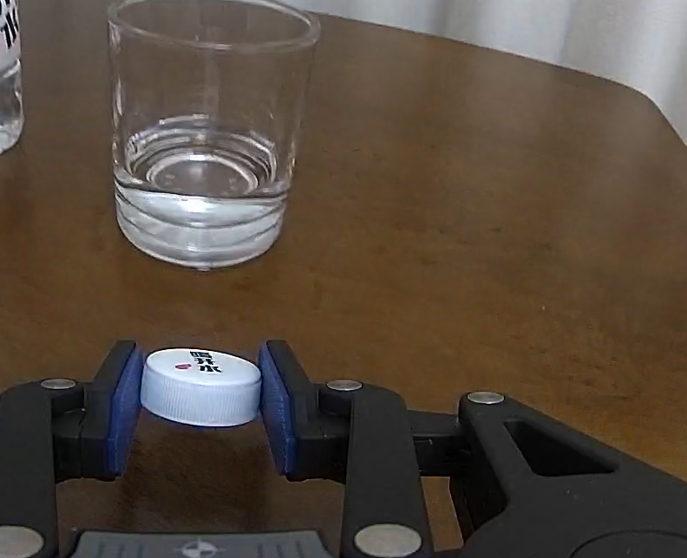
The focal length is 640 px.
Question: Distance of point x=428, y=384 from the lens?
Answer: 20.3 cm

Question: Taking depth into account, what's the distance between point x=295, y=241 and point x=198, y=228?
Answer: 4.4 cm

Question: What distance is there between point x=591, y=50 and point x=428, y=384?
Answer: 46.4 cm

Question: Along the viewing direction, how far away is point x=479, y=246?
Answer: 27.0 cm

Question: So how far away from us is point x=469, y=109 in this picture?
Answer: 39.5 cm

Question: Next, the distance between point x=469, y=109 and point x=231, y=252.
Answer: 22.7 cm

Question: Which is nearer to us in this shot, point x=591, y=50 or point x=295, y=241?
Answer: Point x=295, y=241

